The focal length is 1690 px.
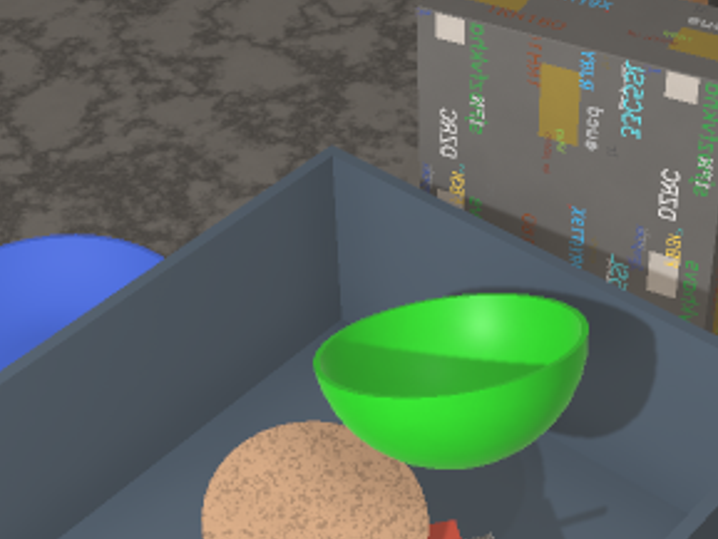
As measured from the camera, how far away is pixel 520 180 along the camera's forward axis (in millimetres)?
865

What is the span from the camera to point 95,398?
83.8 cm

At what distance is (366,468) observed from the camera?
0.79m

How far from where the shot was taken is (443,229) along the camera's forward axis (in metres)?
0.88

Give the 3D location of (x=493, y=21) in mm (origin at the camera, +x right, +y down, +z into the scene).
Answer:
(65, -120, 818)

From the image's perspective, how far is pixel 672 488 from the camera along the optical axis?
33.72 inches

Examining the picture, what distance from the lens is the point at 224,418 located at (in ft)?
3.03

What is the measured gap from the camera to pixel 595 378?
0.85 meters

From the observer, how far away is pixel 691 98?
2.572ft

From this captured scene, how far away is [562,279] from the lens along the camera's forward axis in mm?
831
